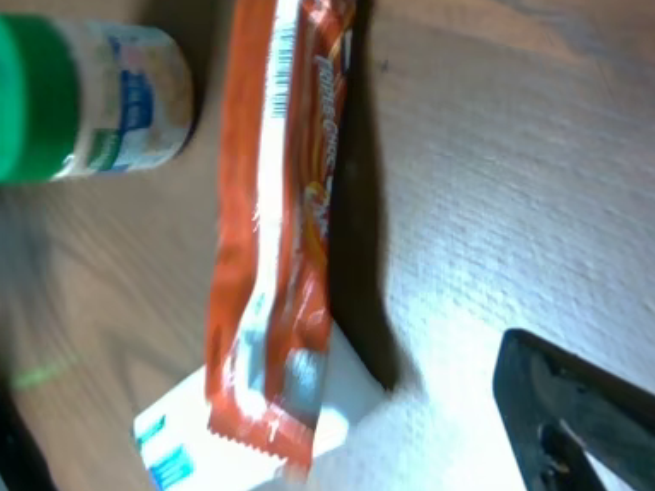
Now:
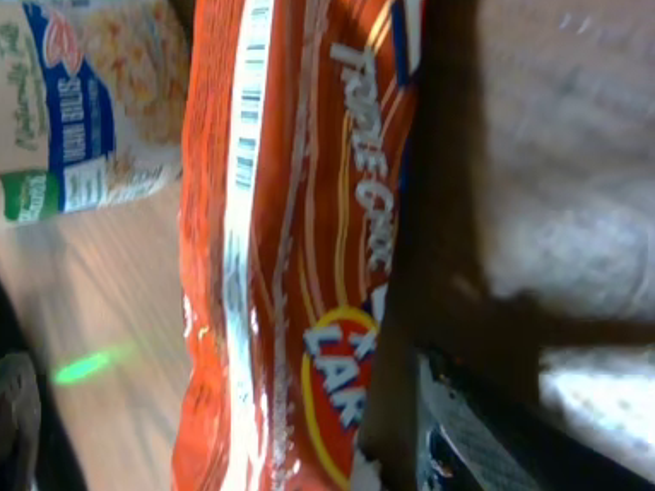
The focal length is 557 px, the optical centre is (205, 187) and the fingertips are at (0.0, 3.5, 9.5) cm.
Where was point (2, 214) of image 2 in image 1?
[86, 162]
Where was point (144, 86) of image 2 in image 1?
[169, 89]
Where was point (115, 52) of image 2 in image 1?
[154, 68]
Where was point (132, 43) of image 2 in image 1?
[162, 64]
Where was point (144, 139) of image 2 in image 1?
[168, 121]
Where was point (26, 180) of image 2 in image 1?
[108, 135]
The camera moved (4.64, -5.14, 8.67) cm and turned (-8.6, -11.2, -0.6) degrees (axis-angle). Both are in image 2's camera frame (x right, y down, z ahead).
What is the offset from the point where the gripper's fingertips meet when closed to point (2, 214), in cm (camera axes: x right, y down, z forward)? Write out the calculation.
Match in image 1: (86, 162)
Lens distortion: small
With the camera's turn undone = (86, 162) rotated by (8.6, 11.2, 0.6) degrees = (196, 78)
Disparity in x = 196 - 2 = 194 px
Pixels from centre = 196 - 205 = -9 px
Depth = (focal length × move right - pixels from centre × move ahead) / disparity = (557 × 4.64 - (-9) × 8.67) / 194 = (2584.48 - (-78.03)) / 194 = 2662.51 / 194 = 13.7 cm
Right of the camera = (x - centre x) × depth / focal length = (2 - 205) × 13.7 / 557 = -5.0 cm
Down from the camera = (y - centre y) × depth / focal length = (214 - 187) × 13.7 / 557 = 0.7 cm
From the fingertips = (right, down, depth) - fingertips = (-5.0, 0.7, 13.7) - (0.0, 3.5, 9.5) = (-5.0, -2.8, 4.2) cm
Between the fingers? no
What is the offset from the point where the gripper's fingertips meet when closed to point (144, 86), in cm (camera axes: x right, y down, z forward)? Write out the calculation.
Match in image 1: (169, 89)
Lens distortion: small
With the camera's turn undone = (169, 89) rotated by (8.6, 11.2, 0.6) degrees = (281, -1)
Disparity in x = 281 - 144 = 137 px
Pixels from centre = 281 - 205 = 76 px
Depth = (focal length × move right - pixels from centre × move ahead) / disparity = (557 × 4.64 - 76 × 8.67) / 137 = (2584.48 - 658.92) / 137 = 1925.56 / 137 = 14.1 cm
Right of the camera = (x - centre x) × depth / focal length = (144 - 205) × 14.1 / 557 = -1.5 cm
Down from the camera = (y - centre y) × depth / focal length = (86 - 187) × 14.1 / 557 = -2.6 cm
From the fingertips = (right, down, depth) - fingertips = (-1.5, -2.6, 14.1) - (0.0, 3.5, 9.5) = (-1.5, -6.1, 4.6) cm
Between the fingers? no
